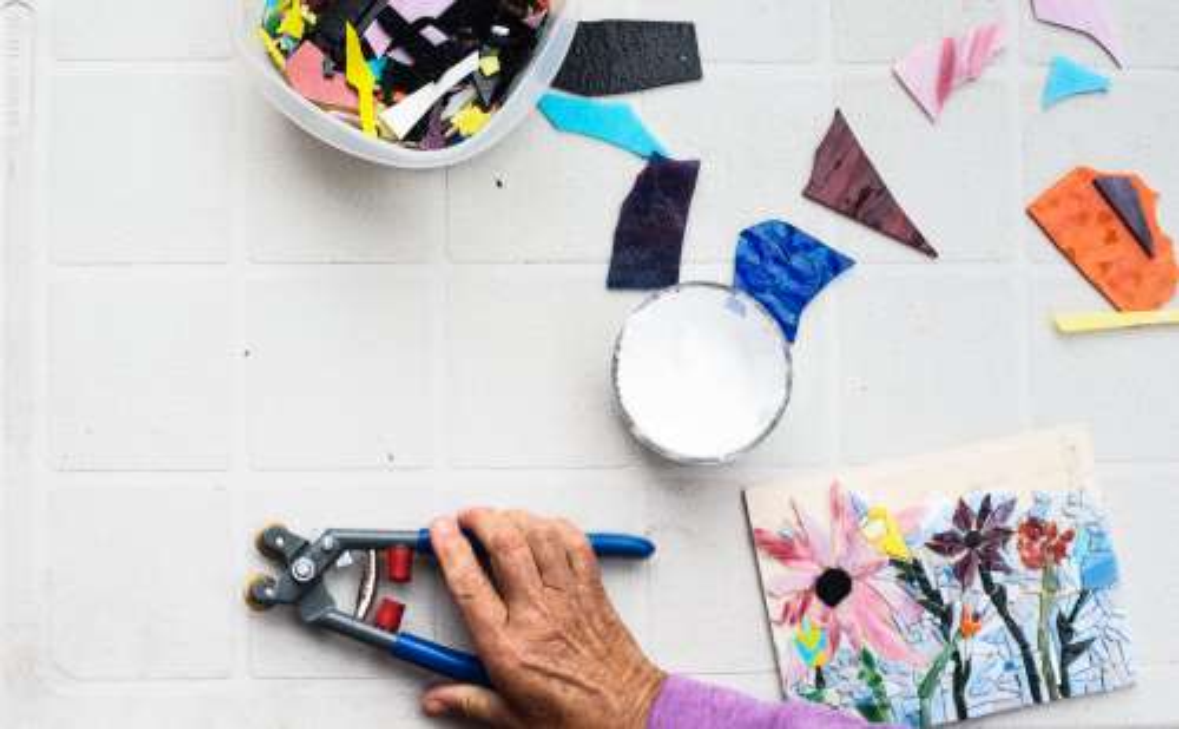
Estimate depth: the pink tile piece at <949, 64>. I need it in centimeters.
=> 101.4
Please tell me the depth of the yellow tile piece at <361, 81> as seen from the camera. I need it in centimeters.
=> 97.4
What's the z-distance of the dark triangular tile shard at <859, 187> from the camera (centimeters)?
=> 100.7
